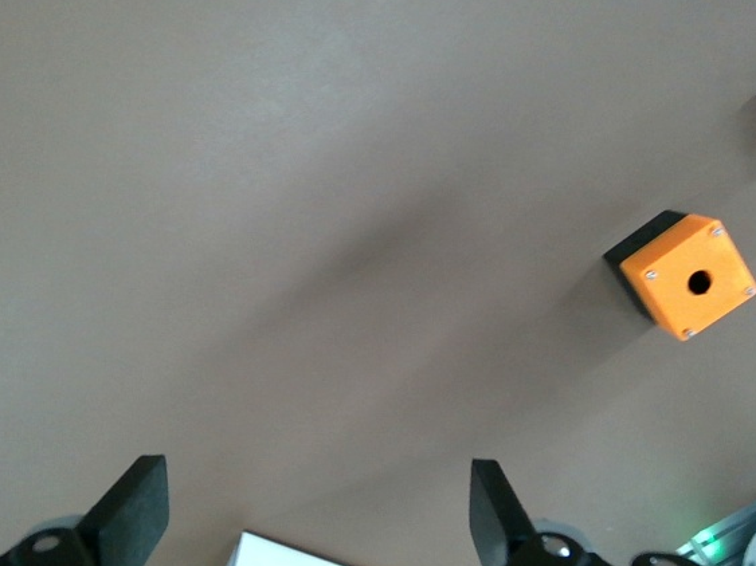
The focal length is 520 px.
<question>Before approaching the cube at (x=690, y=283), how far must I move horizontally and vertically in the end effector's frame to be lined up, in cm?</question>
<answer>29.4 cm right, 2.8 cm up.</answer>
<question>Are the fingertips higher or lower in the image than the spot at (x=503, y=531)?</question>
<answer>Higher.</answer>
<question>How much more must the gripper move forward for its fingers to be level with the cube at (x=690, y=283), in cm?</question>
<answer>Approx. 27.3 cm.</answer>
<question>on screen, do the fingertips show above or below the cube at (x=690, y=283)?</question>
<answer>Below.</answer>
